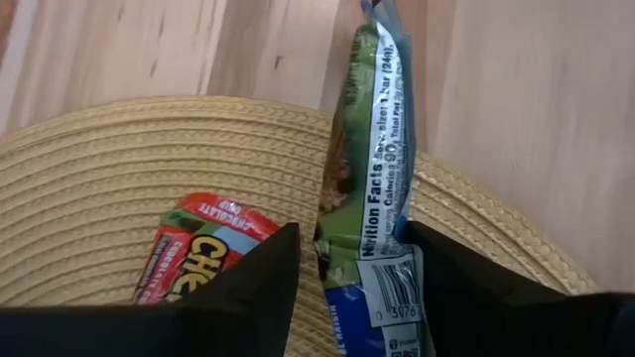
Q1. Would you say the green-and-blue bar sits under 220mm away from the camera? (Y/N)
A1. Y

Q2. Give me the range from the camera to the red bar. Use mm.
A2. 100mm

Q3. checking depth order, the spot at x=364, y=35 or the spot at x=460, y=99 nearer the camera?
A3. The spot at x=364, y=35

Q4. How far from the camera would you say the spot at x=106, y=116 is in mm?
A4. 122mm

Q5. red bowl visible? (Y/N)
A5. N

